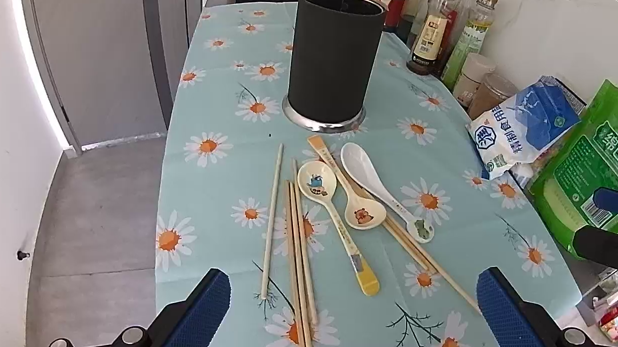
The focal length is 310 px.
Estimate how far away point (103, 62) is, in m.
0.991
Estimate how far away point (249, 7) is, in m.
0.667
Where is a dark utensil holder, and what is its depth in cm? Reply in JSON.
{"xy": [338, 28], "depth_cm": 29.9}
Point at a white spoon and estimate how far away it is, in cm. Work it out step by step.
Location: (355, 159)
Edges: (343, 147), (427, 241)
Span in pixels = √((427 − 343)² + (241 − 147)²) = 126 px
Actual span ≈ 13.9 cm
Distance = focal length × actual span ÷ span in pixels = 310 × 13.9 ÷ 126 = 34.2 cm
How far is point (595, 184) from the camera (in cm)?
30.5
